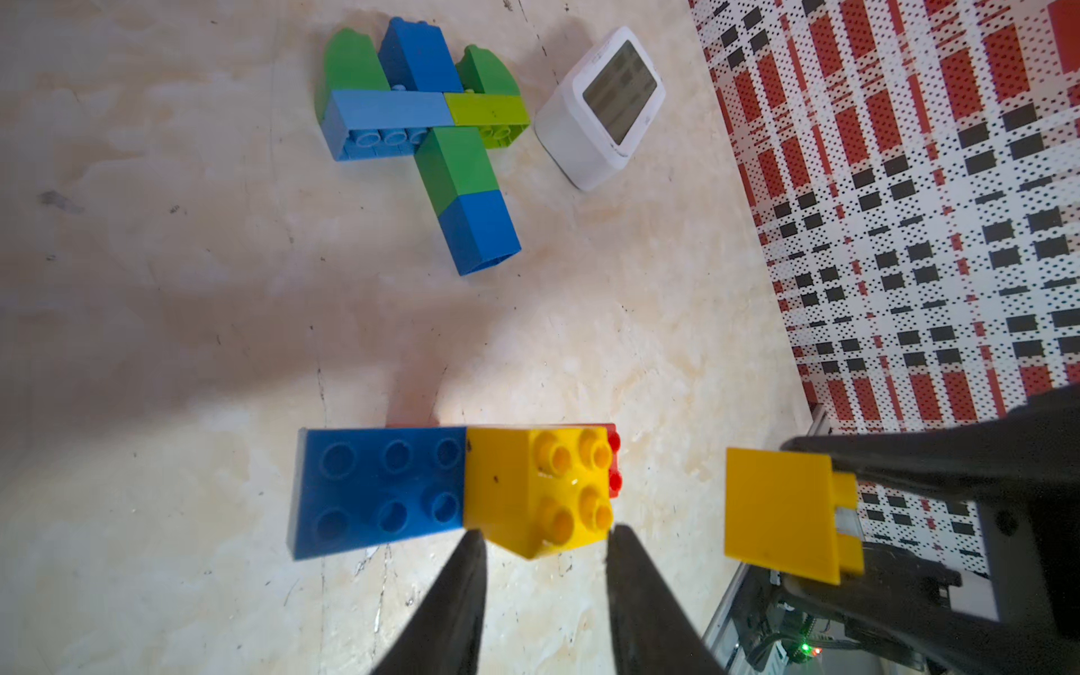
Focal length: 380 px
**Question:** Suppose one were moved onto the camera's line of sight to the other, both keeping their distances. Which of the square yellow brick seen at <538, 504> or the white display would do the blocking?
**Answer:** The square yellow brick

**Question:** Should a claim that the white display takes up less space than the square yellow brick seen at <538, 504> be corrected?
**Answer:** Yes

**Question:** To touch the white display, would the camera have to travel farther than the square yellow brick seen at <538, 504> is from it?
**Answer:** Yes

